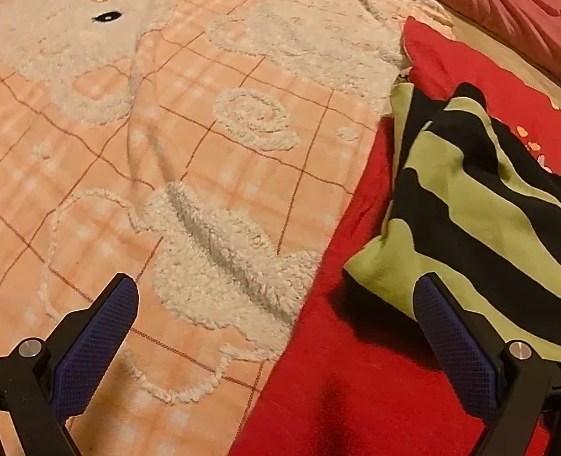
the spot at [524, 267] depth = 197 mm
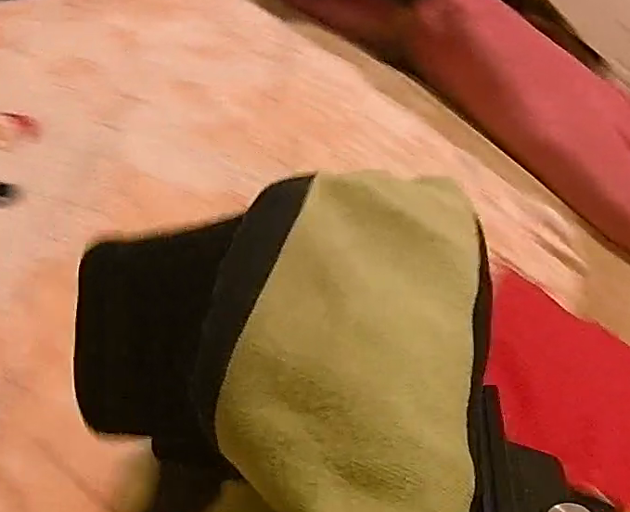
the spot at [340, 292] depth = 84 mm
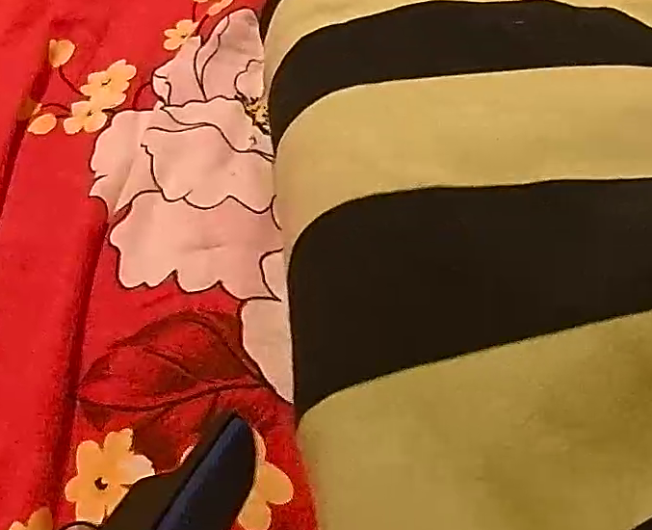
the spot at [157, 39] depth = 267 mm
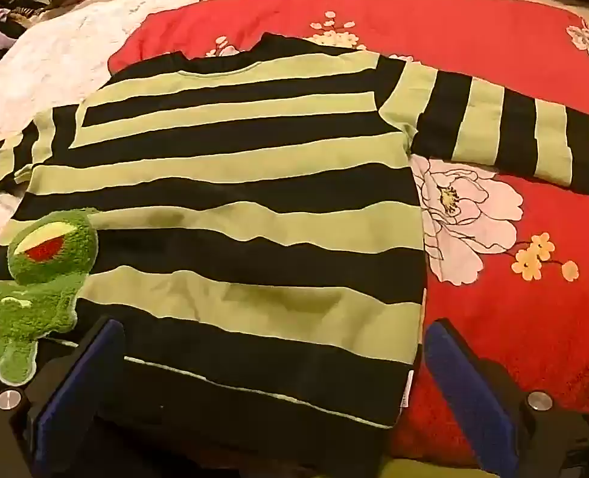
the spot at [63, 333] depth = 243 mm
